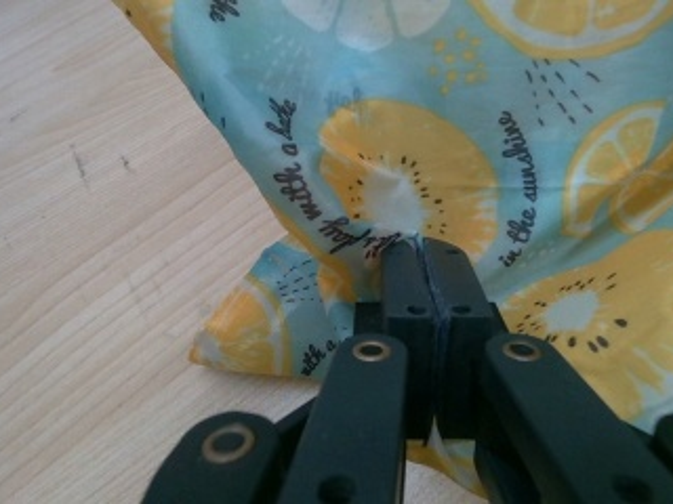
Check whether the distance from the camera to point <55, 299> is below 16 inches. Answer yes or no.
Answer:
yes
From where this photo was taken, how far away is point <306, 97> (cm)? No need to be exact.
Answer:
9
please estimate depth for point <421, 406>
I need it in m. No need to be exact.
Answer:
0.08
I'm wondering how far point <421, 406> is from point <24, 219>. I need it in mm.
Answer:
225
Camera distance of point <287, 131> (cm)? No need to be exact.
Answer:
9
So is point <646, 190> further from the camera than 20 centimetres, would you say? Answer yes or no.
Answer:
no
